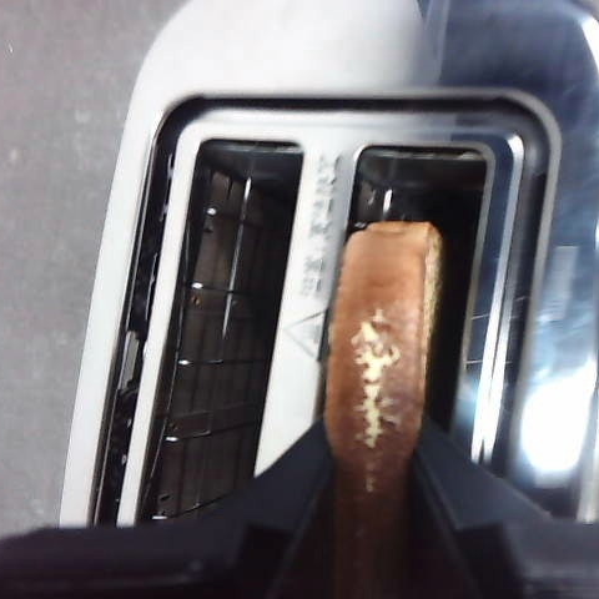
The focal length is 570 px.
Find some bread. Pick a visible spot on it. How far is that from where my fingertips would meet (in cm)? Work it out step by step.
Where the fingertips would meet: at (372, 414), depth ≈ 13.3 cm
Bread: at (382, 336), depth ≈ 9.5 cm
Forward = object depth - fingertip depth = 9.5 - 13.3 = -3.8 cm
Right of the fingertips ≈ 0.2 cm
Down from the fingertips ≈ -2.1 cm
Distance = √(forward² + right² + down²) = √((-3.8)² + 0.2² + (-2.1)²) = 4.3 cm
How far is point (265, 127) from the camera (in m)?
0.17
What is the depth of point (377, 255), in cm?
10.1
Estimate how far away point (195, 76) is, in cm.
18.2
